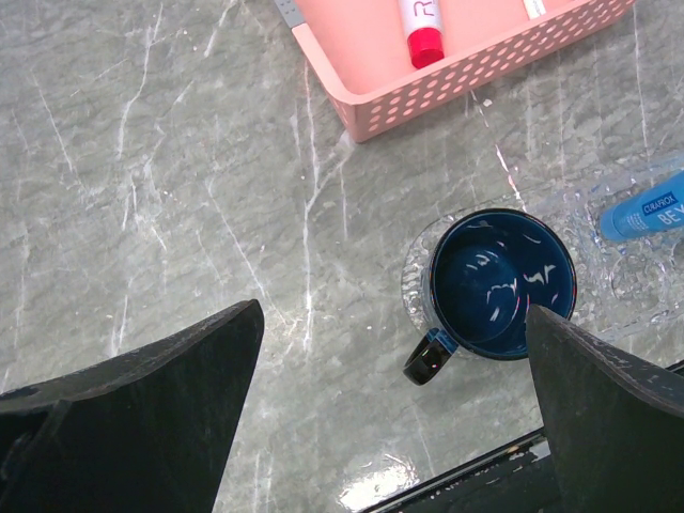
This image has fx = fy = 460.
> Which direction, right or left, do you sweep the glossy dark blue mug to get it closer to the gripper, as the camera sees it?
left
> After the wrist spins the camera half a turn around its viewing axis, where would the glossy dark blue mug be relative to the blue toothpaste tube: right or left?
right
> To fix the centring error on the blue toothpaste tube, should the camera be rotated right or left?
right
